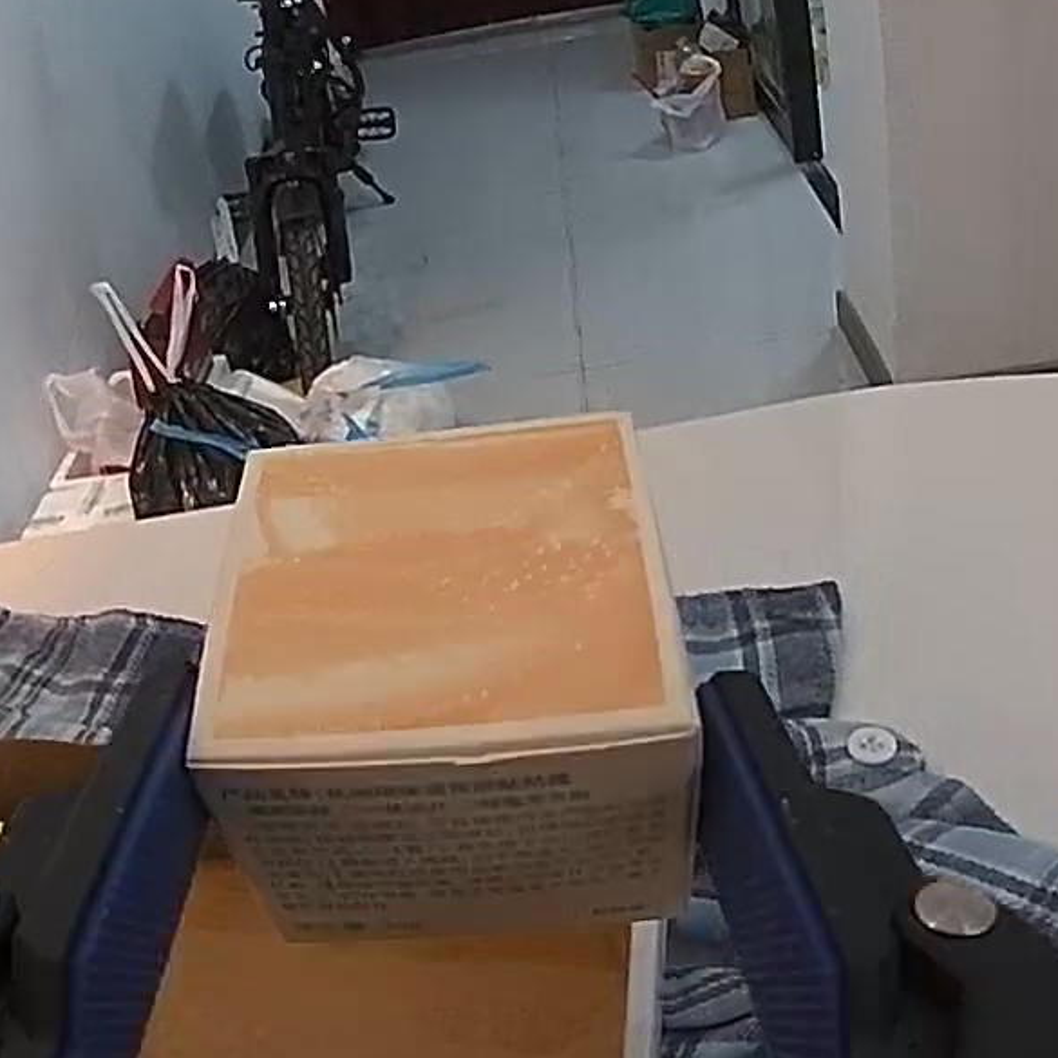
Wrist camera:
What width must the gripper clear to close on the cardboard box @ (440, 711)? A rough figure will do. Reply in plain English.
Answer: 5 cm wide.
please estimate depth for the cardboard box @ (440, 711)
A rough figure will do. Reply in plain English.
Answer: It's about 10 cm away.
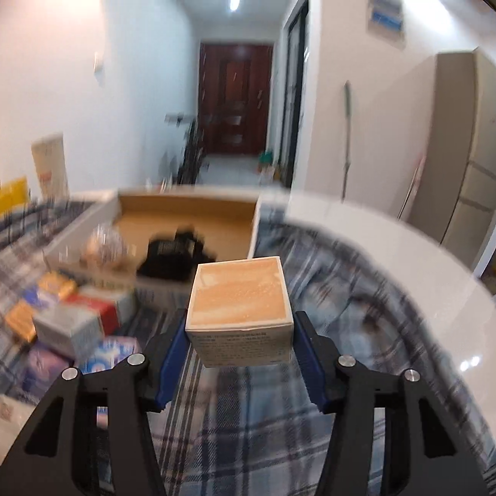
What width must the gripper clear to close on the cream square box @ (240, 316)? A rough figure will do. Reply in plain English.
Answer: 5 cm wide.
please estimate depth for the shallow cardboard box @ (227, 223)
A rough figure will do. Reply in plain English.
Answer: It's about 35 cm away.
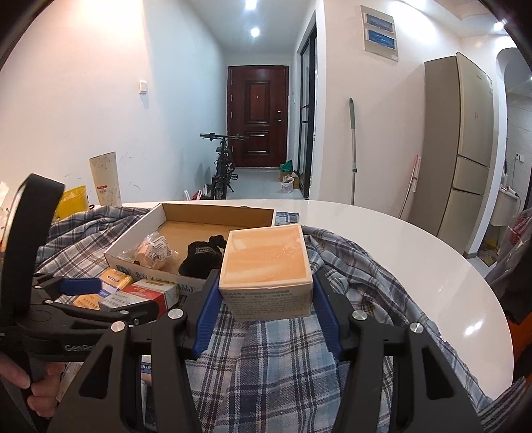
What width must the gripper clear to close on the small box @ (265, 274)? A rough figure will do. Reply in plain English.
Answer: 5 cm wide.
please estimate depth for the small box @ (265, 274)
A rough figure will do. Reply in plain English.
Answer: It's about 11 cm away.
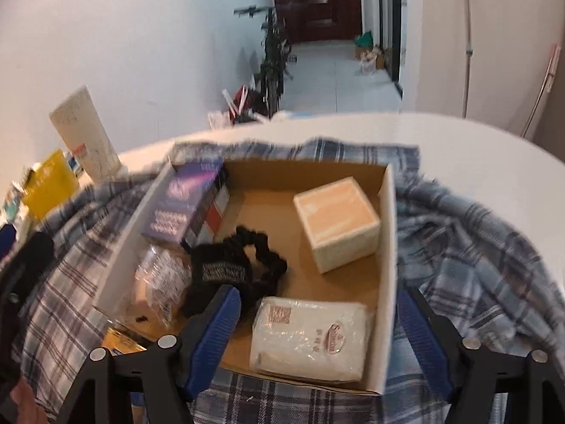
What width must the gripper clear to close on the box @ (340, 222)? A rough figure will do. Reply in plain English.
Answer: 5 cm wide.
please estimate depth for the plaid shirt
A rough figure will do. Reply in plain English.
Answer: It's about 17 cm away.
